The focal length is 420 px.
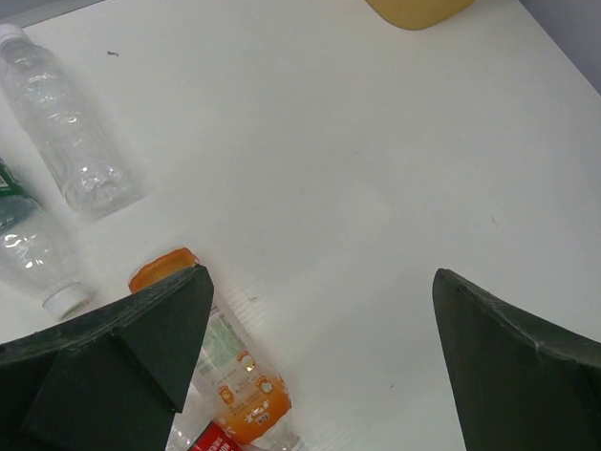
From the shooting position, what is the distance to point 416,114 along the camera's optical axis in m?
0.530

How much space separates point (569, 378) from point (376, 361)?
0.391 meters

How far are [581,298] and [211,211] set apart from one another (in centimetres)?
45.8

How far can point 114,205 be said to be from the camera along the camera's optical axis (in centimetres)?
43.9

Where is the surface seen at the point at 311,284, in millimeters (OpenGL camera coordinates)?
(12, -63, -444)

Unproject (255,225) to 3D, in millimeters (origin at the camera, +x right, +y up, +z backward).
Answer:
(-48, -1, -455)

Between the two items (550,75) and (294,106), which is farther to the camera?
(550,75)

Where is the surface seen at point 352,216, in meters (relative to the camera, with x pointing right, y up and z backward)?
(0.060, 0.010, -0.474)

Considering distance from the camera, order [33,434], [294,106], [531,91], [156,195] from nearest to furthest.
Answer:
[33,434]
[156,195]
[294,106]
[531,91]

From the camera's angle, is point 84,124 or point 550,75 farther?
point 550,75

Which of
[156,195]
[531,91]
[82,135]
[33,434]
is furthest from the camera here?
[531,91]

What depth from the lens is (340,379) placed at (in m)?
0.418

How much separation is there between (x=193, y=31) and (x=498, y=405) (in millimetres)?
542

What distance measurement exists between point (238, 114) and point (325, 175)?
12.4 centimetres

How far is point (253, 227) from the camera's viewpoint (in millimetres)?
454

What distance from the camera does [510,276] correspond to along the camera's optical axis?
0.481 m

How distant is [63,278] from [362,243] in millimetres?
298

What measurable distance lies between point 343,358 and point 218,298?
146 mm

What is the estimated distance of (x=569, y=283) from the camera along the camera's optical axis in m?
0.490

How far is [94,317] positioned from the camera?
9.8 cm

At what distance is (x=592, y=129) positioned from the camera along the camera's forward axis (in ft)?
1.874

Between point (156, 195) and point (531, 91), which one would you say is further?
point (531, 91)

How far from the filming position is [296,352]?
1.381 ft
